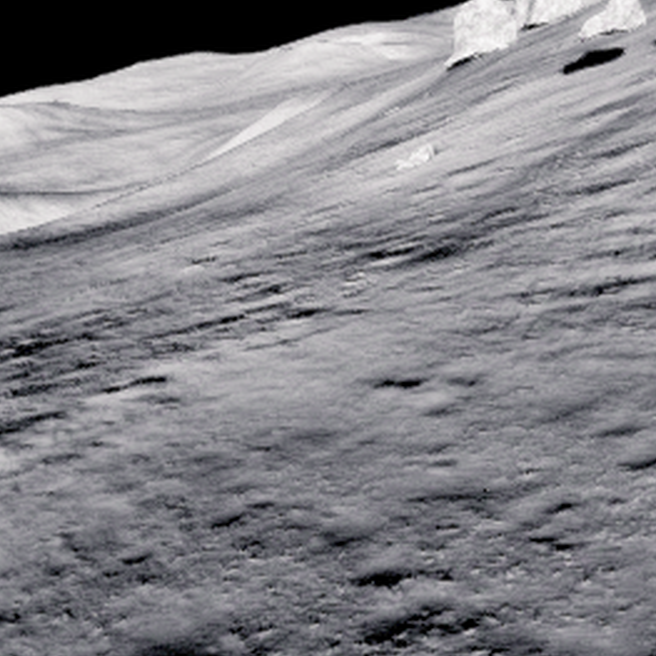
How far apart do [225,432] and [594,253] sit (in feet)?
32.6

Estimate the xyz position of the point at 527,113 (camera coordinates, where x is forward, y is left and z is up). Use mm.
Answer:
(38691, -9360, 9791)

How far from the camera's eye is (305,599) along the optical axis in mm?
8954

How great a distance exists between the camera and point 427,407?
1362 centimetres

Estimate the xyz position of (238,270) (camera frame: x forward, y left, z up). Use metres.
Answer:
(30.46, 3.34, 2.00)

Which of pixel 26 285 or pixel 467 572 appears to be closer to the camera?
pixel 467 572

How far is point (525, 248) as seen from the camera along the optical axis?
2142 centimetres

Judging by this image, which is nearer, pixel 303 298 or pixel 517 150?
pixel 303 298

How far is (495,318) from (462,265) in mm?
4790

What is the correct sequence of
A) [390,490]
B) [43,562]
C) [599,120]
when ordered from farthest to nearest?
[599,120]
[43,562]
[390,490]

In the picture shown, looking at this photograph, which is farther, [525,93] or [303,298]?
[525,93]

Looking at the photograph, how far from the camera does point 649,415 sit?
11044 mm

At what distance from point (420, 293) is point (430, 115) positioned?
1224 inches

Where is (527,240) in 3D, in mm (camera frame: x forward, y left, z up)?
(21997, -5422, 2255)

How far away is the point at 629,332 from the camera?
14.2m

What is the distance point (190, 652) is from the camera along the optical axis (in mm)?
8553

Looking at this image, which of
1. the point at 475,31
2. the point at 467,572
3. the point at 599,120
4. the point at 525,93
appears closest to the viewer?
the point at 467,572

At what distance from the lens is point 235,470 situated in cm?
1327

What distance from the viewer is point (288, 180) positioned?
4916cm

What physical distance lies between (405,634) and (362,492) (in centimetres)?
348

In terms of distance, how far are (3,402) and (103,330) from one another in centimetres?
617

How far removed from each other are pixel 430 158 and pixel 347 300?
1765 centimetres

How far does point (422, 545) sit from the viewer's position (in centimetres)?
943
